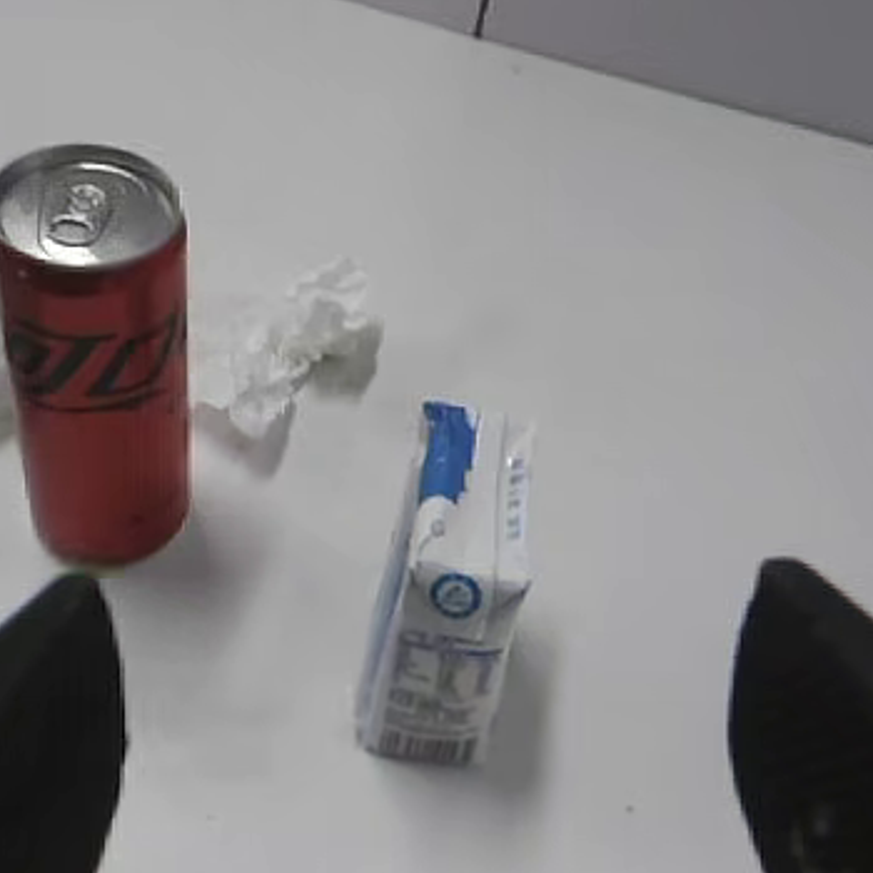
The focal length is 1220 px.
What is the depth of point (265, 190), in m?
0.571
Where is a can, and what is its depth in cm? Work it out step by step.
Position in the image: (86, 233)
Edges: (7, 355), (185, 352)
Span in the image = √((185 - 7)² + (355 - 352)²) = 178 px
Physical span ≈ 5.0 cm
Distance = focal length · physical span / span in the image = 1220 · 5.0 / 178 = 34.3 cm
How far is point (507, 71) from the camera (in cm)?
67.0
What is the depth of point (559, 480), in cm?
47.9
